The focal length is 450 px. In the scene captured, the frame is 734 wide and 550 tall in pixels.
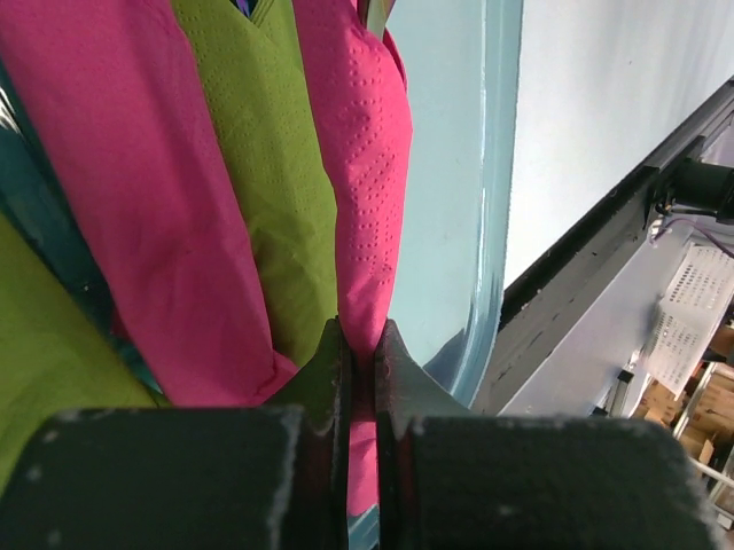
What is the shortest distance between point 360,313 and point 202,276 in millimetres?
62

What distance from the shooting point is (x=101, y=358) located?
131 millimetres

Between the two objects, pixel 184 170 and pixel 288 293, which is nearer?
pixel 184 170

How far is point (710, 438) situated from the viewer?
368.0 cm

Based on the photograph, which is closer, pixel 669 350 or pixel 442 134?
pixel 442 134

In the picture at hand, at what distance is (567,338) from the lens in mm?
558

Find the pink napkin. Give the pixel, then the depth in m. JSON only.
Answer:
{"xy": [369, 149], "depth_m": 0.094}

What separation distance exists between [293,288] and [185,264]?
4.7cm

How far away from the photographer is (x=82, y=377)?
0.127 metres

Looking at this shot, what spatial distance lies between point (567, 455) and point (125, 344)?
150mm

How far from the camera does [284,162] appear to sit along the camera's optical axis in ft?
0.511

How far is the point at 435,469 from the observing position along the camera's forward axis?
3.1 centimetres

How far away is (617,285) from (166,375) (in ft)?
2.141

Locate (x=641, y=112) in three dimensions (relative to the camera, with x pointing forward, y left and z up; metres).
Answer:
(0.468, -0.286, 0.175)

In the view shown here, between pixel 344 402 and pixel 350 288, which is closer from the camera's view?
pixel 344 402

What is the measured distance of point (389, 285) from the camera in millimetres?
112

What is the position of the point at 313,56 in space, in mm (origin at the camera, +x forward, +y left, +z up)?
(88, 11, 44)

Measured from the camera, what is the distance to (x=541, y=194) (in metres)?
0.369
